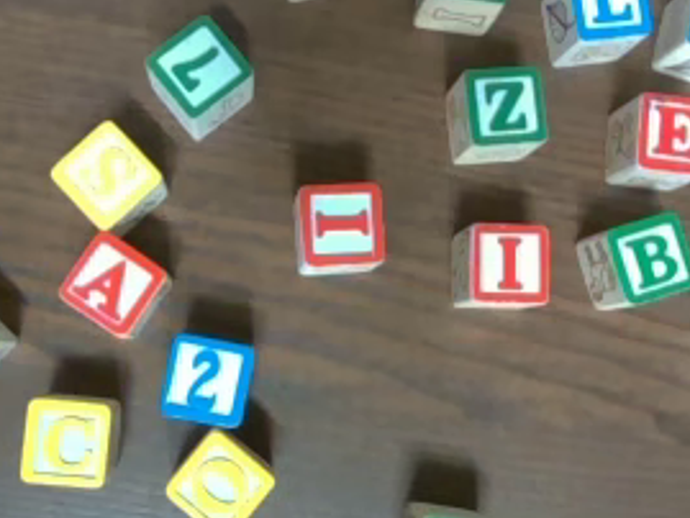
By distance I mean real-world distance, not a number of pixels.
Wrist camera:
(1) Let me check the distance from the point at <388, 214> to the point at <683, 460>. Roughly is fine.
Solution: 6 inches
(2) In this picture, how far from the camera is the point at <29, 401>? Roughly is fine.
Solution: 12 inches
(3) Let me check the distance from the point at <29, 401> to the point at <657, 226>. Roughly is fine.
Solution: 10 inches
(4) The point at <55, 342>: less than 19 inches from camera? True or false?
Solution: True
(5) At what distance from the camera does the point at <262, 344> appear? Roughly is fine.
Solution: 13 inches
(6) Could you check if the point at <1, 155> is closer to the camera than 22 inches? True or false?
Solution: True
